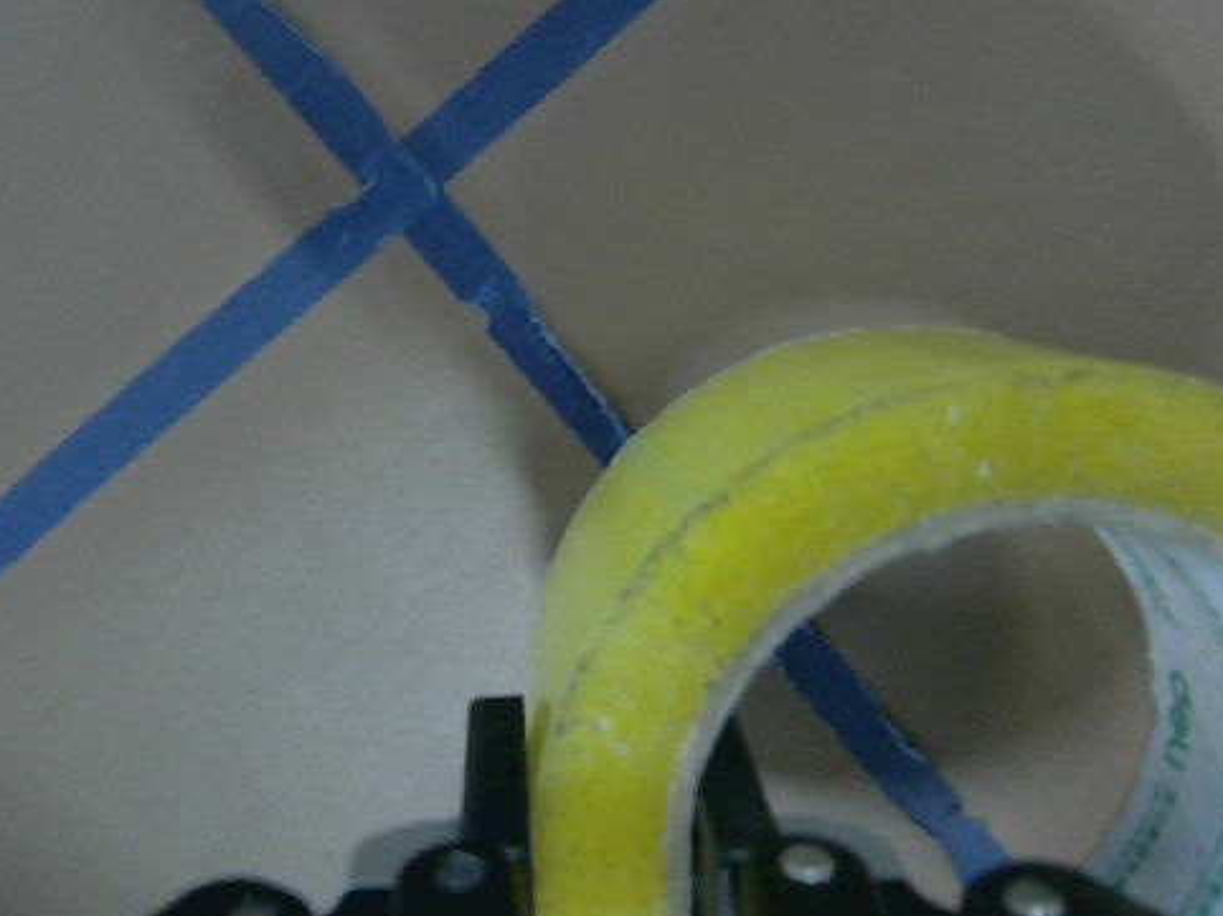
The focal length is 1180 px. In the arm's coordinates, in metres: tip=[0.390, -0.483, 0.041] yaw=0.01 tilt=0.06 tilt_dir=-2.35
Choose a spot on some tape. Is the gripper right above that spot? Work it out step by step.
Tape: pixel (836, 458)
Going straight down, the gripper lands at: (596, 769)
Gap right in the image ≈ 0.024 m
Gap up in the image ≈ 0.050 m
Image right, in the arm's axes = (cos(yaw), sin(yaw)) = (cos(0.01), sin(0.01)) = (1.000, 0.010)
Image up, in the arm's axes = (-sin(yaw), cos(yaw)) = (-0.010, 1.000)
Move = gap right * image right + gap up * image up = 0.024 * (1.000, 0.010) + 0.050 * (-0.010, 1.000) = (0.024, 0.050) m
Target = tip + move = (0.390, -0.483) + (0.024, 0.050) = (0.414, -0.433) m
Length of the move = sqrt(0.024^2 + 0.050^2) = 0.055 m
Lined up (within 0.02 m)? 0.055 >= 0.02, so no
